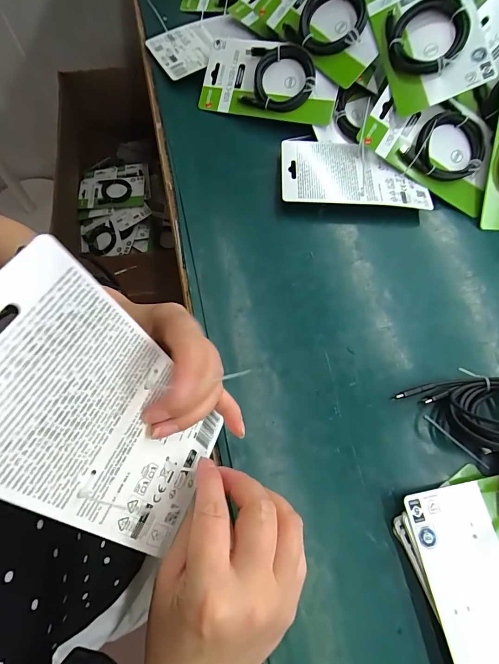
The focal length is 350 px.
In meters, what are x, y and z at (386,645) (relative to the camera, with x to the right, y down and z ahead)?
(0.106, 0.243, 0.269)

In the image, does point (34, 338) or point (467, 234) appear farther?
point (467, 234)

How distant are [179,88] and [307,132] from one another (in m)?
0.198

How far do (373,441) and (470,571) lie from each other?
0.385 ft

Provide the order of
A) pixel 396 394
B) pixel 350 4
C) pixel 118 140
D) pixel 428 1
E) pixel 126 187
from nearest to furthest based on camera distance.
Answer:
1. pixel 396 394
2. pixel 428 1
3. pixel 350 4
4. pixel 126 187
5. pixel 118 140

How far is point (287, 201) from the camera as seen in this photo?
40.4 cm

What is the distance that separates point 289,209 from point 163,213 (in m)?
0.627

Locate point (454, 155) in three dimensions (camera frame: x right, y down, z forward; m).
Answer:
(0.250, -0.216, 0.425)

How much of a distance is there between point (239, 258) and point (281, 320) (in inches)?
3.38

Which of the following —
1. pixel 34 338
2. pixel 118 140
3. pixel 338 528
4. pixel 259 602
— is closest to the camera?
pixel 34 338

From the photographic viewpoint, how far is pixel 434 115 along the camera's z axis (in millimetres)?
410

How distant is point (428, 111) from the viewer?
40.6cm

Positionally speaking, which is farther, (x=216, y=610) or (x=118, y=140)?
(x=118, y=140)

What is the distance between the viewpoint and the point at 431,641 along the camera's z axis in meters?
0.271

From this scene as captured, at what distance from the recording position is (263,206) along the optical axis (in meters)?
0.419

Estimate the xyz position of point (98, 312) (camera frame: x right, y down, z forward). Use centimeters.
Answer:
(-7.8, -1.0, 17.9)

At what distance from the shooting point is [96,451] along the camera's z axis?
180 millimetres

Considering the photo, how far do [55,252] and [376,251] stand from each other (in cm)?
34.4

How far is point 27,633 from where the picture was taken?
8.28 inches

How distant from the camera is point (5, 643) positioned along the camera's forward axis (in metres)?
0.197

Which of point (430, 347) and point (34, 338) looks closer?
point (34, 338)

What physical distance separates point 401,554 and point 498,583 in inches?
2.80

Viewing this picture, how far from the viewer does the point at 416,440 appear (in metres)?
0.329
